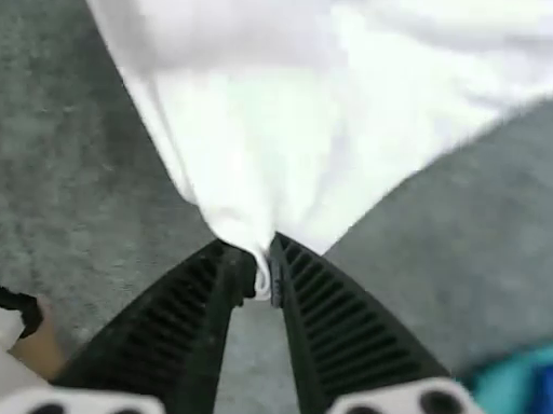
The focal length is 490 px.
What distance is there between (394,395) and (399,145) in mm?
113

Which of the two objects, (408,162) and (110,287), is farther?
(110,287)

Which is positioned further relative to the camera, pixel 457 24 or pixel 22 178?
pixel 22 178

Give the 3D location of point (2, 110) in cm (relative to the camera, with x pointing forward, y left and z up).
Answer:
(18.0, 9.9, 3.5)

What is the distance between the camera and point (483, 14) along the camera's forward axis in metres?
0.16

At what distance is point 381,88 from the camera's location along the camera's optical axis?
168mm

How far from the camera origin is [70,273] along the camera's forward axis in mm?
213

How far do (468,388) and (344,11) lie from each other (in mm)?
194

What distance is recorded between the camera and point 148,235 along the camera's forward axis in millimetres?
206

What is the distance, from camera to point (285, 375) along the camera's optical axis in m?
0.24

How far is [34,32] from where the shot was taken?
168 mm

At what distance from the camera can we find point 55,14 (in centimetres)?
16.5

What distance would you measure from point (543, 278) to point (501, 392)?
0.06 metres

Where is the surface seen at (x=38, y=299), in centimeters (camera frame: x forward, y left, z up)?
(21.9, 10.3, -4.0)

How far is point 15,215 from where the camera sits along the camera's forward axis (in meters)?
0.20

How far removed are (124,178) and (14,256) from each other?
0.197ft

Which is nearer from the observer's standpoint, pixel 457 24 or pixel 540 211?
pixel 457 24

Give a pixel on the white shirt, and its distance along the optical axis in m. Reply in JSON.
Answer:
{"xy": [318, 80], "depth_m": 0.163}
